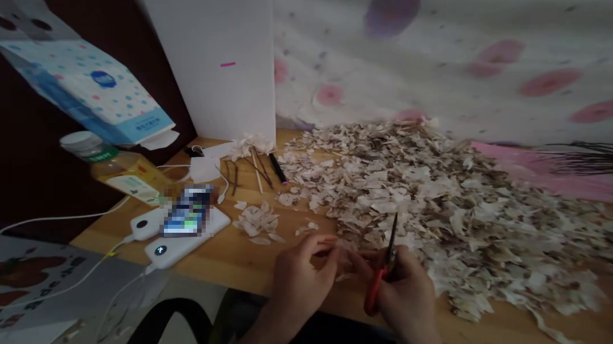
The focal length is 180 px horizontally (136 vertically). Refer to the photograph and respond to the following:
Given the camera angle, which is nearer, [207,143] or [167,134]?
[167,134]

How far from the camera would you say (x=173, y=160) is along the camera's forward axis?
1.643 feet

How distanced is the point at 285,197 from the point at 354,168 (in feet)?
0.690

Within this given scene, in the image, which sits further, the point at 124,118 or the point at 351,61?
the point at 351,61

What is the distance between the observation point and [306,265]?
21.6 cm

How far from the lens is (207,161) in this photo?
49.5 centimetres

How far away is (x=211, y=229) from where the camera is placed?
349mm

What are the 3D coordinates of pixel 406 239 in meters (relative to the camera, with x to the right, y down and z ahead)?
(0.171, 0.154, 0.341)

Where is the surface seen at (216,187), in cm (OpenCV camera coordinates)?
(-22.9, 5.2, 43.5)

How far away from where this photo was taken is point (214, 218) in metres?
0.370

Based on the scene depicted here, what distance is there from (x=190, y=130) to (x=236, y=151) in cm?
24.0

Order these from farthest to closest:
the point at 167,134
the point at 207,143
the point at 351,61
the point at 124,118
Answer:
the point at 207,143 → the point at 351,61 → the point at 167,134 → the point at 124,118

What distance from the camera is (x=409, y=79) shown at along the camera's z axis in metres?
0.462

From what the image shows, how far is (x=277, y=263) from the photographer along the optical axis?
0.779ft

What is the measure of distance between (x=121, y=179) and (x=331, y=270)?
38.0cm

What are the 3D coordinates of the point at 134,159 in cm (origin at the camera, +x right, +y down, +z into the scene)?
(-31.2, -2.9, 29.1)

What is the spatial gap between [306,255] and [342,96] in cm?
52.5

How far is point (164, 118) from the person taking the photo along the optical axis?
36.8 cm

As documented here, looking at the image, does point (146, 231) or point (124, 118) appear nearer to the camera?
point (124, 118)

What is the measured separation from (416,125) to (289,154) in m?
0.384

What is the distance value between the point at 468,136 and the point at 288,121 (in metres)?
0.544

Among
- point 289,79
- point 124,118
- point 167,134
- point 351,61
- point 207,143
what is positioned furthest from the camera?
point 207,143

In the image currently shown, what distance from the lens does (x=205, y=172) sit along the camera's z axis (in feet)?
1.522
